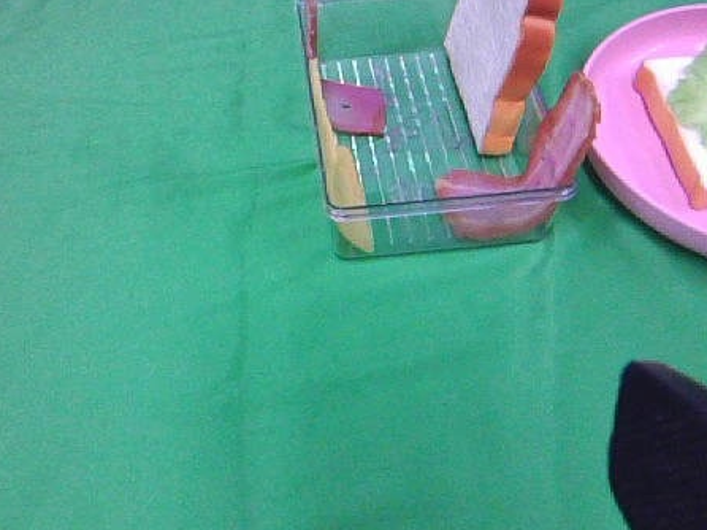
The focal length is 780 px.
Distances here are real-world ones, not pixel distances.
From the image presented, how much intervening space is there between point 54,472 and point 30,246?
0.457 feet

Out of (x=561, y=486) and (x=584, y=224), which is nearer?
(x=561, y=486)

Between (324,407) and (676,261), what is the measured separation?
214 millimetres

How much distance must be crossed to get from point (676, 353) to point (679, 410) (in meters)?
0.336

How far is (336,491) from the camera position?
1.226 feet

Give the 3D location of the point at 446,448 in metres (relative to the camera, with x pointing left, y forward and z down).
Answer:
(-0.044, 0.387, 0.087)

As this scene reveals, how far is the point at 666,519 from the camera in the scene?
11.3cm

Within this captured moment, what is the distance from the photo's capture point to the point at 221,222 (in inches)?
18.16

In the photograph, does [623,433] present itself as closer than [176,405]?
Yes

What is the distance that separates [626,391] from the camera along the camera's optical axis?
0.122m

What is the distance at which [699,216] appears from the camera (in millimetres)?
465

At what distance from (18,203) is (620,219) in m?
0.359

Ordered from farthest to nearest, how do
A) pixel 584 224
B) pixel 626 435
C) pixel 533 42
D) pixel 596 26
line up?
1. pixel 596 26
2. pixel 584 224
3. pixel 533 42
4. pixel 626 435

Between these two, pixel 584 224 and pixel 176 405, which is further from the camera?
pixel 584 224

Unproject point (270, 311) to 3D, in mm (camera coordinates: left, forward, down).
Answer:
(46, 427, 26)

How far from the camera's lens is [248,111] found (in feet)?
1.686

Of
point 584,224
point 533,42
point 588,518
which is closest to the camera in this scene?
point 588,518

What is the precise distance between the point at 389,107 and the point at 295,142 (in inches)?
2.69

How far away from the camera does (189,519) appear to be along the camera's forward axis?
0.364m

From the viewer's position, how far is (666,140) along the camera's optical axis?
0.489m

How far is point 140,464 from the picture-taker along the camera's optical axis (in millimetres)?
378

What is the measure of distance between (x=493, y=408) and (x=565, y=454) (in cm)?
3.8

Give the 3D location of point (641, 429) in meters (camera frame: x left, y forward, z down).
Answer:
(-0.041, 0.118, 0.023)
